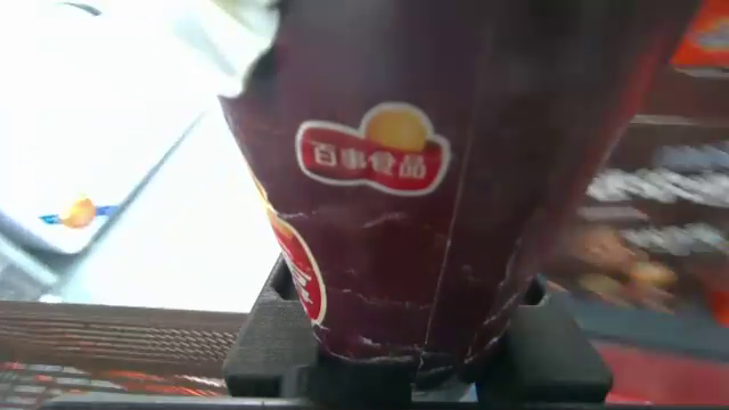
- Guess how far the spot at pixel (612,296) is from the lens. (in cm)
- 25.3 cm
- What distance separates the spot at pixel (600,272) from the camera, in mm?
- 239 mm
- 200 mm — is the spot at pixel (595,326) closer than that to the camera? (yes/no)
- No
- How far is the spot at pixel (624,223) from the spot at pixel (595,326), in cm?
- 8.8 cm
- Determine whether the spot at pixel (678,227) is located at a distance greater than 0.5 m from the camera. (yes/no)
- No
